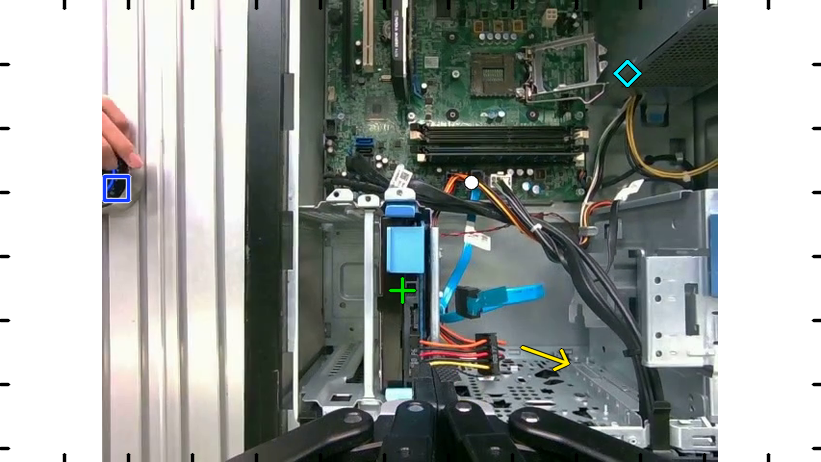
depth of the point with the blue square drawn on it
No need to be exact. about 14 inches
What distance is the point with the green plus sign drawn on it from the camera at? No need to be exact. about 9 inches
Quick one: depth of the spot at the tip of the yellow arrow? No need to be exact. about 13 inches
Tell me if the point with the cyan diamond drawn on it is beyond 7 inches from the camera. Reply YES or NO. YES
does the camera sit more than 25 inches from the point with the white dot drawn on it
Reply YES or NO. NO
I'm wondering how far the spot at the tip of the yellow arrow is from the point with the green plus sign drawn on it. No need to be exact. about 8 inches
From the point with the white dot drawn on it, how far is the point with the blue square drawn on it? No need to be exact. about 13 inches
